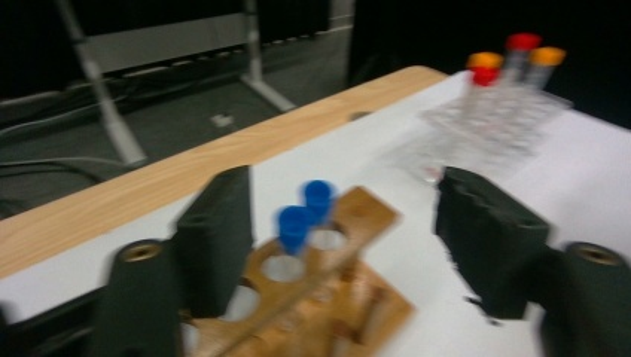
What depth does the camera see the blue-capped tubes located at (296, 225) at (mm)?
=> 140 mm
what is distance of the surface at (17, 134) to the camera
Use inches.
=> 55.6 in
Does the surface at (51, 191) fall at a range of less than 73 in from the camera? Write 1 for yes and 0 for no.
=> 1
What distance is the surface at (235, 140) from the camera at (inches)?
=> 16.8 in
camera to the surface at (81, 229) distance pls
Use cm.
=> 30.6 cm
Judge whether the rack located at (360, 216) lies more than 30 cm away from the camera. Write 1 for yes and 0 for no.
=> 0
